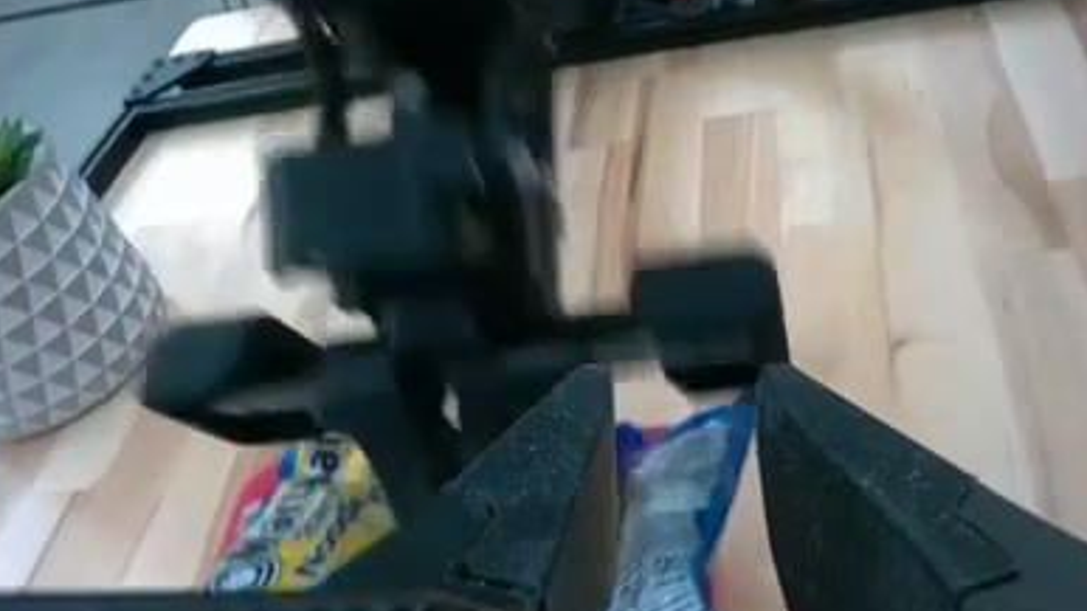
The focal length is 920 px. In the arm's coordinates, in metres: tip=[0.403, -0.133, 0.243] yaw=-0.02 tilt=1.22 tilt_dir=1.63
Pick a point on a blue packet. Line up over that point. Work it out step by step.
Blue packet: at (668, 578)
Where the gripper would land: below the picture
Offset right in the picture ≈ -0.023 m
Offset up in the picture ≈ 0.064 m
Picture right, in the arm's axes = (cos(yaw), sin(yaw)) = (cos(-0.02), sin(-0.02)) = (1.000, -0.020)
Picture up, in the arm's axes = (-sin(yaw), cos(yaw)) = (0.020, 1.000)
Move = offset right × picture right + offset up × picture up = -0.023 × (1.000, -0.020) + 0.064 × (0.020, 1.000) = (-0.022, 0.064) m
Target = tip + move = (0.403, -0.133) + (-0.022, 0.064) = (0.381, -0.069) m
Distance to move = √((-0.022)² + 0.064²) = 0.068 m
Lined up already (within 0.02 m)? 0.068 ≥ 0.02, so no
